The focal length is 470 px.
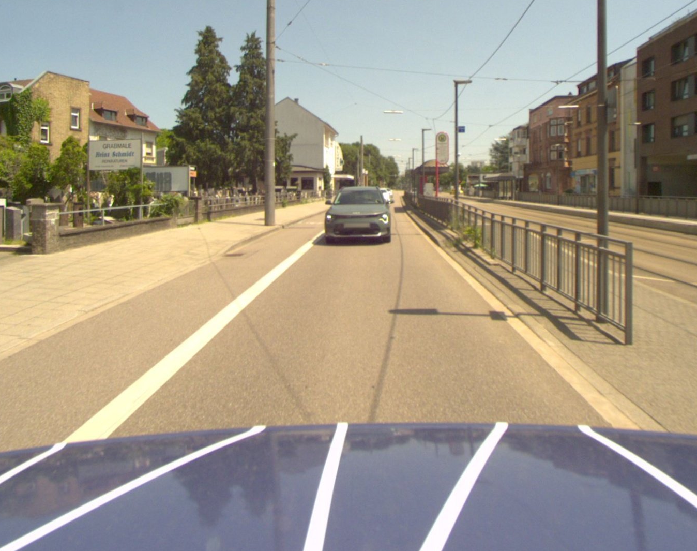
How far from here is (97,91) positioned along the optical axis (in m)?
50.8

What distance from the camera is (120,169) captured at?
15043mm

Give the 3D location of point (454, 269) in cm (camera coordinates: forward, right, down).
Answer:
(944, 208, -15)

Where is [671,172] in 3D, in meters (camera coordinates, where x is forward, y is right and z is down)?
(41.88, 29.19, -9.34)

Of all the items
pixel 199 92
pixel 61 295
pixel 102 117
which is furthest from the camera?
pixel 102 117

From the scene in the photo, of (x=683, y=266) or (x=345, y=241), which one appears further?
(x=345, y=241)

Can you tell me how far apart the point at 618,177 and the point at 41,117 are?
55.6 meters

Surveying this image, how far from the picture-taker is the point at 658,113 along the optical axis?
3836cm

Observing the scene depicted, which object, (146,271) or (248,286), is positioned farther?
(146,271)

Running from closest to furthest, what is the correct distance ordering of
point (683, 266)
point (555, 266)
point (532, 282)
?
point (555, 266)
point (532, 282)
point (683, 266)

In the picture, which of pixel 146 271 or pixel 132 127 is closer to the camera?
pixel 146 271

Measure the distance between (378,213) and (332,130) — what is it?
5734 centimetres

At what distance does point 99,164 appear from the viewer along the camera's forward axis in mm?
15241

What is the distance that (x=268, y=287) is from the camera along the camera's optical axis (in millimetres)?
8087

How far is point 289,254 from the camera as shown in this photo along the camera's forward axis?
11.9 m

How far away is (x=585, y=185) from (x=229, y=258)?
5591 cm

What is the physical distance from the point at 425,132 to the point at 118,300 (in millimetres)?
21590

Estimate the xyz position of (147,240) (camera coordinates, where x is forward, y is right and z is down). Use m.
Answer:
(13.37, -5.72, -1.02)

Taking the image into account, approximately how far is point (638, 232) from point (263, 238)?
47.0ft

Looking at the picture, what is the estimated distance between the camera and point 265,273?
9419mm

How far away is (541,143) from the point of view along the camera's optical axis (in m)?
71.6

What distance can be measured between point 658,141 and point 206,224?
39.1 meters

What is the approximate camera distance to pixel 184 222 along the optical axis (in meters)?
16.7
